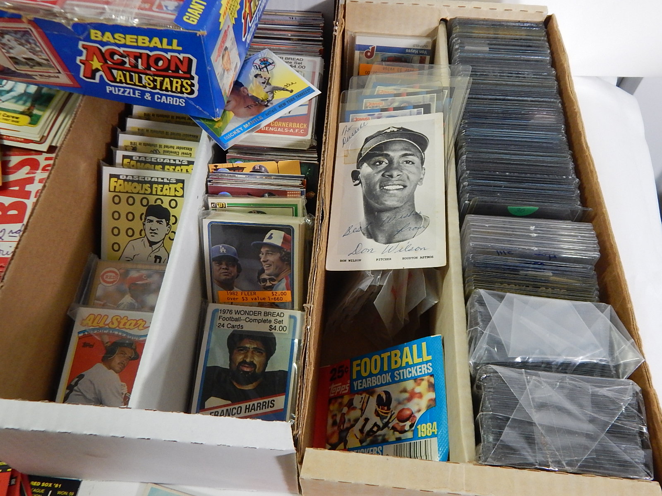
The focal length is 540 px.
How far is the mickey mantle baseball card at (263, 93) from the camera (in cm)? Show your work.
Endpoints: (291, 66), (217, 143)
Physical size ≈ 7.9 cm
Size in the image = sqrt((291 - 217)^2 + (143 - 66)^2) = 107 px
Depth = focal length * physical size / size in the image = 540 * 7.9 / 107 = 39.9 cm
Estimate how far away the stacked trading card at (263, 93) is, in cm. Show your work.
Endpoints: (291, 67), (218, 144)
Physical size ≈ 7.8 cm
Size in the image = sqrt((291 - 218)^2 + (144 - 67)^2) = 106 px
Depth = focal length * physical size / size in the image = 540 * 7.8 / 106 = 39.7 cm
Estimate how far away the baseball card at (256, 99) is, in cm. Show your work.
Endpoints: (291, 67), (217, 144)
Physical size ≈ 7.9 cm
Size in the image = sqrt((291 - 217)^2 + (144 - 67)^2) = 107 px
Depth = focal length * physical size / size in the image = 540 * 7.9 / 107 = 39.9 cm
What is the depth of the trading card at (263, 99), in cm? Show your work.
Endpoints: (291, 67), (217, 143)
Physical size ≈ 7.9 cm
Size in the image = sqrt((291 - 217)^2 + (143 - 67)^2) = 106 px
Depth = focal length * physical size / size in the image = 540 * 7.9 / 106 = 40.2 cm
